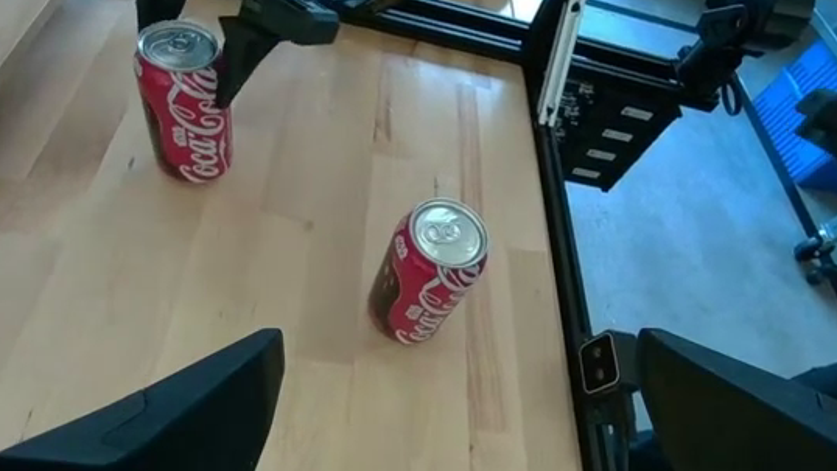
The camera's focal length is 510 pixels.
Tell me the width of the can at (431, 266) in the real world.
about 2.4 inches
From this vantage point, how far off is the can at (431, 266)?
about 12.7 inches
